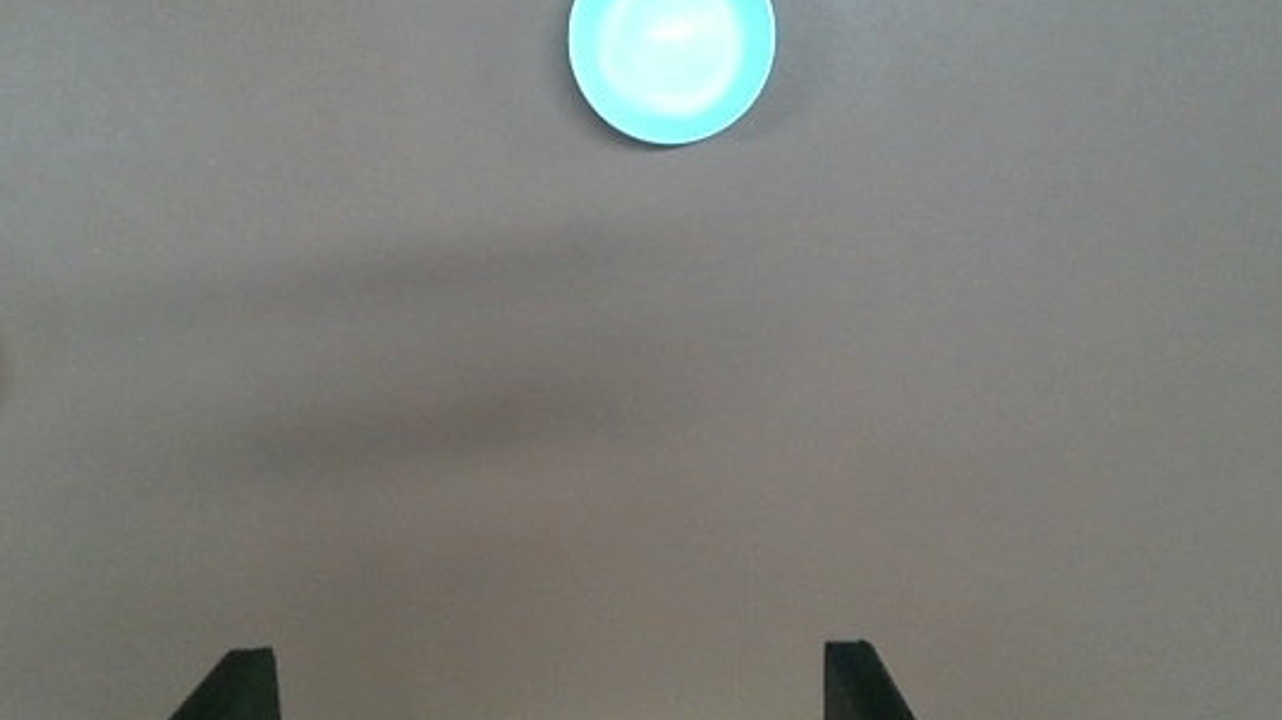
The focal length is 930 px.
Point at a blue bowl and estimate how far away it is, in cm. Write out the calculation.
Pixel: (673, 29)
Edges: (570, 37), (773, 37)
Apparent span = 773 - 570 = 203 px
True span ≈ 12.2 cm
Distance = focal length · true span / apparent span = 930 · 12.2 / 203 = 55.9 cm
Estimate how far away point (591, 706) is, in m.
0.686
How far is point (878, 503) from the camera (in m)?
0.642
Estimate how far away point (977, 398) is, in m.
0.622
